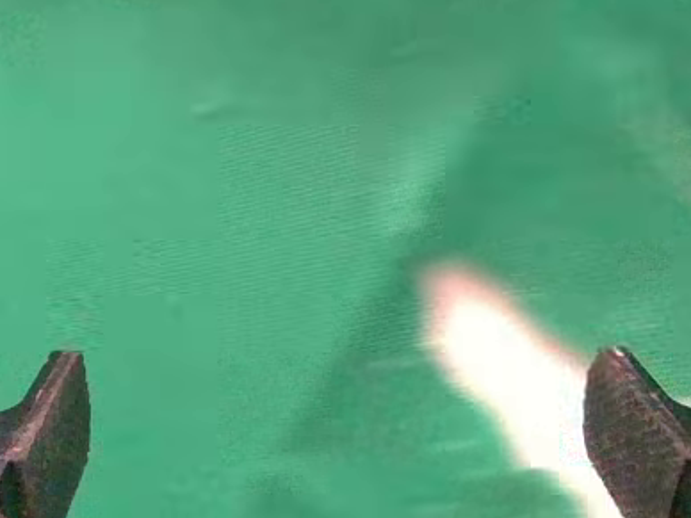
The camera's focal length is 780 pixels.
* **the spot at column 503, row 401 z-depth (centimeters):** 21.2
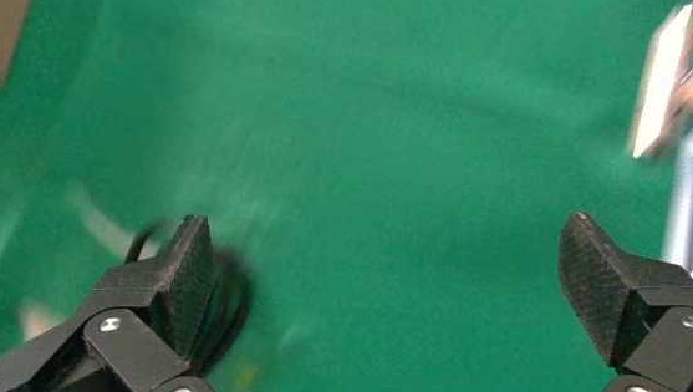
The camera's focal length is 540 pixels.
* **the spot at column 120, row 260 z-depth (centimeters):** 30.0
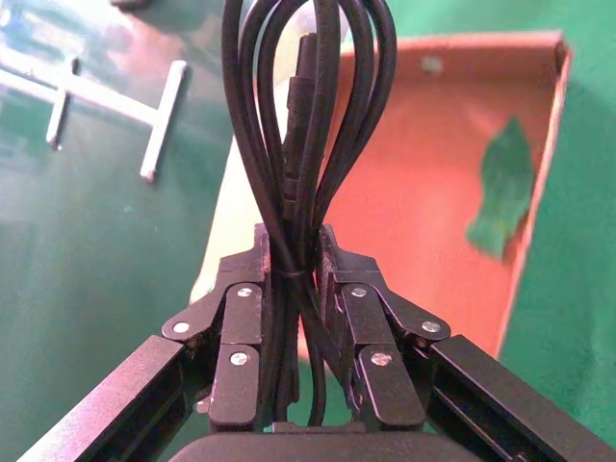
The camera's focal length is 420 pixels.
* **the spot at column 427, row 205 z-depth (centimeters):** 31.4
